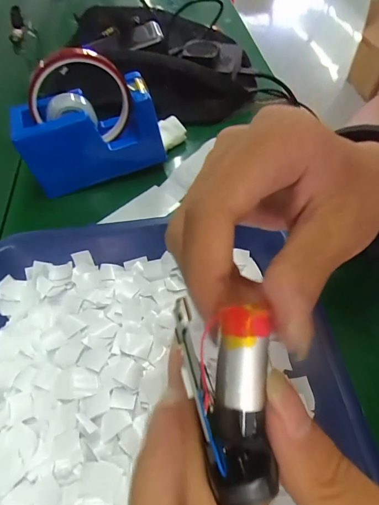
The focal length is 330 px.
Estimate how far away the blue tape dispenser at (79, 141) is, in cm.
32.7
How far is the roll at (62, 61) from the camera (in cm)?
29.7
